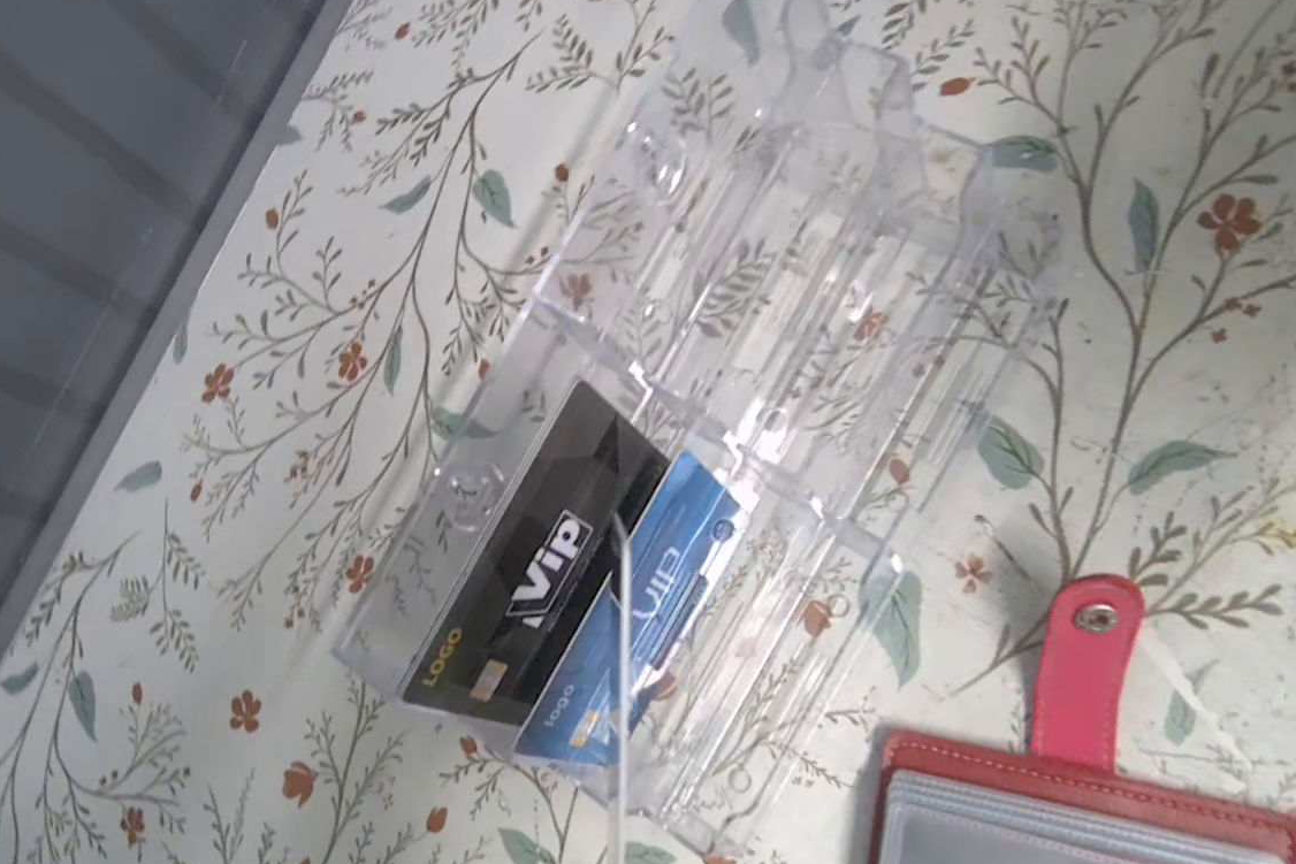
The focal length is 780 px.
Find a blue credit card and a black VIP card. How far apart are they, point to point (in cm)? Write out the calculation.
Blue credit card: pixel (695, 514), depth ≈ 21.6 cm
Black VIP card: pixel (595, 472), depth ≈ 20.6 cm
Offset across the image ≈ 2.9 cm
Depth offset = 21.6 − 20.6 = 1.0 cm
Straight-line distance = √(offset across the image² + depth offset²) = √(2.9² + 1.0²) = 3.1 cm
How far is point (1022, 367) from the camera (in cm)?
24.7
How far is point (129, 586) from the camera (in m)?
0.363
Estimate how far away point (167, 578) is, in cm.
35.5
